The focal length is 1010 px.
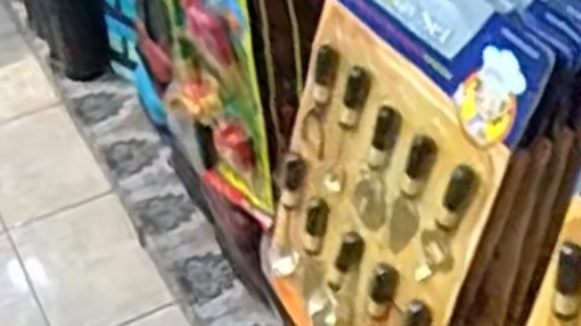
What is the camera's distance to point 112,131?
2.567 metres

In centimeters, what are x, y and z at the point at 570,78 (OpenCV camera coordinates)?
(21.2, -6.4, 74.9)

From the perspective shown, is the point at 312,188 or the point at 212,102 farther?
the point at 212,102

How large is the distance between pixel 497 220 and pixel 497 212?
0.011 metres

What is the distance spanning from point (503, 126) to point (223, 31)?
677mm

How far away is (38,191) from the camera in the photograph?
2.668m

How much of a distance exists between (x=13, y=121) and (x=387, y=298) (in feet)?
6.868

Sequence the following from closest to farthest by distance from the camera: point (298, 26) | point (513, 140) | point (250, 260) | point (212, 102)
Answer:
point (513, 140) → point (298, 26) → point (212, 102) → point (250, 260)

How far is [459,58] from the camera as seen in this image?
2.668 feet

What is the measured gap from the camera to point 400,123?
2.835 ft

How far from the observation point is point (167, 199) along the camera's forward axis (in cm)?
229.5

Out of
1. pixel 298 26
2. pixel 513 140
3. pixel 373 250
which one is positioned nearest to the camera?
pixel 513 140

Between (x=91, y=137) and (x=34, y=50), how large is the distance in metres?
0.407

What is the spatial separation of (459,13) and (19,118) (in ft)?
7.166

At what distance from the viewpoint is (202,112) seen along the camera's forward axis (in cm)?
154.1

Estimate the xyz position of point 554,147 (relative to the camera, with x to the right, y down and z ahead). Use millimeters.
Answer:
(209, -13, 782)

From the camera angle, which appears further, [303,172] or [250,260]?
[250,260]

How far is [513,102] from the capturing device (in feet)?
2.474

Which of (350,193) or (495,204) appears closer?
(495,204)

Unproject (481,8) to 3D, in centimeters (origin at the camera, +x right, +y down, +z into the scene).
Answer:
(15.4, -12.5, 80.3)

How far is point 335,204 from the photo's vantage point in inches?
38.34

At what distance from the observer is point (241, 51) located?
1.400 m

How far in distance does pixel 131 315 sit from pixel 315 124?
126.8 cm
